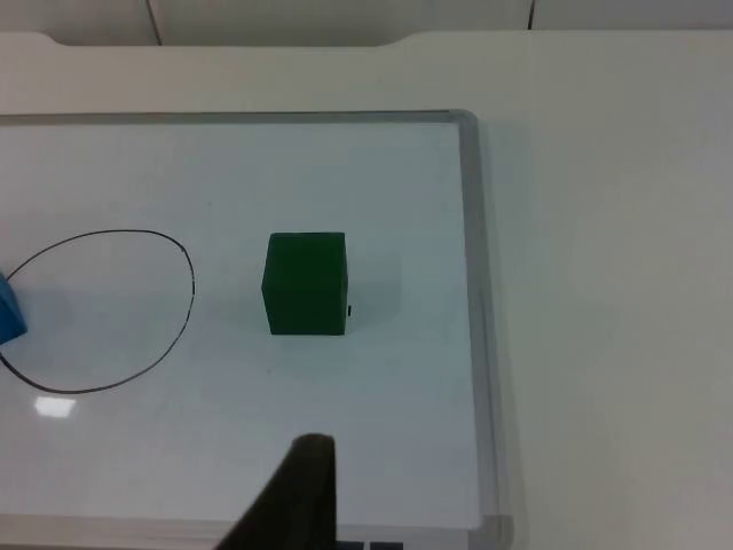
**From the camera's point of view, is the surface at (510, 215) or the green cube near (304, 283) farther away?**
The surface at (510, 215)

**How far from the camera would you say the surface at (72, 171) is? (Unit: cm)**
58.7 cm

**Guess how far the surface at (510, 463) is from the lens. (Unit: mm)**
398 mm

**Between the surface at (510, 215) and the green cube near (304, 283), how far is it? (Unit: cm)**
18.8 cm

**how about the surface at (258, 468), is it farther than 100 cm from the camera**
No

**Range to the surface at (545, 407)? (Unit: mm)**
421 mm

